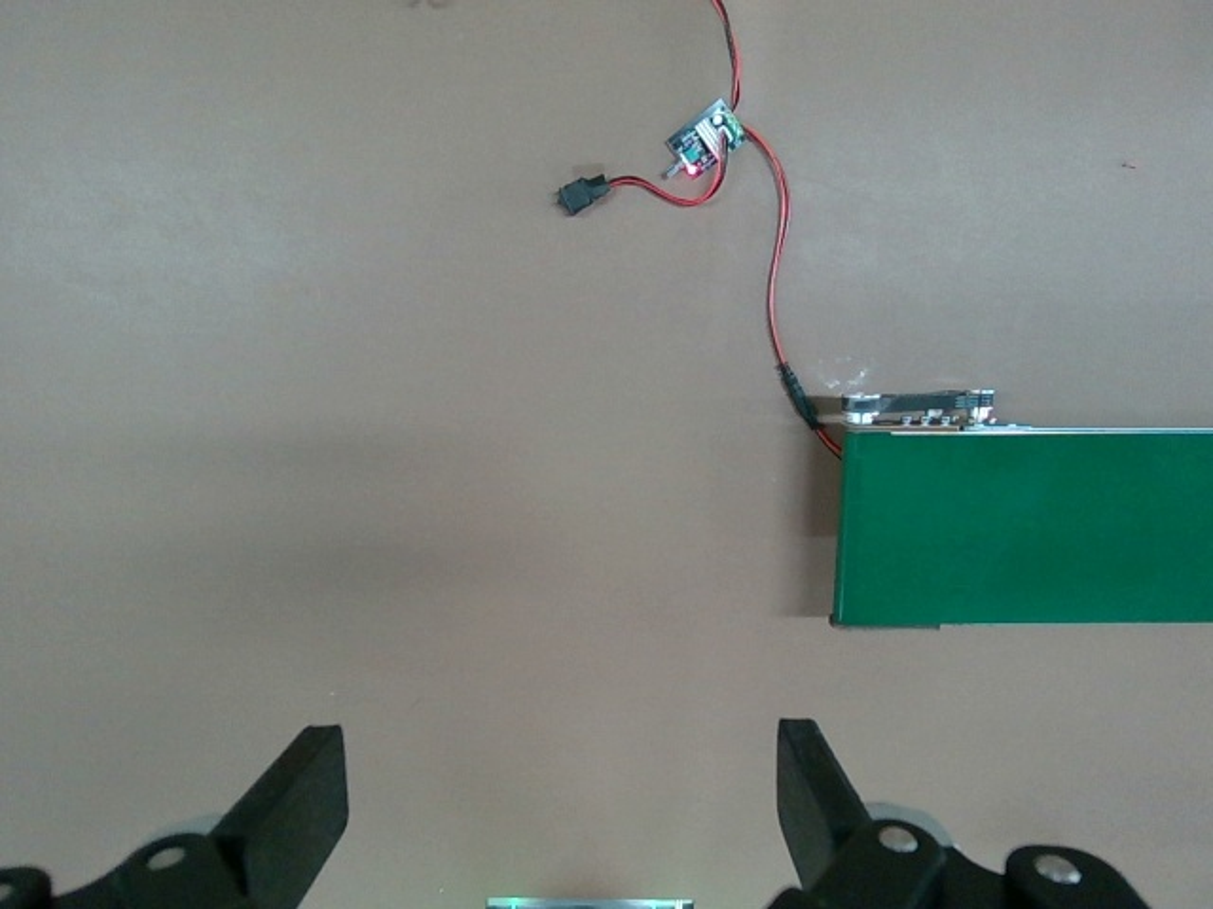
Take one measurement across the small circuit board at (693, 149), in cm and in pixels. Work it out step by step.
True size ≈ 6.1 cm
Edges: (667, 170), (734, 118)
Apparent size = √((734 − 667)² + (170 − 118)²) = 85 px
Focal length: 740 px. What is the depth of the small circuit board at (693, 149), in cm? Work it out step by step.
Depth = focal length × true size ÷ apparent size = 740 × 6.1 ÷ 85 = 53.1 cm
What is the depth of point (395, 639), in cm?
63.5
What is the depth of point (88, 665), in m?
0.640
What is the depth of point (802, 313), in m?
0.579
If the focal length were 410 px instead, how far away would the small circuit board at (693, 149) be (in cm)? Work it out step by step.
Depth = focal length × true size ÷ apparent size = 410 × 6.1 ÷ 85 = 29.4 cm
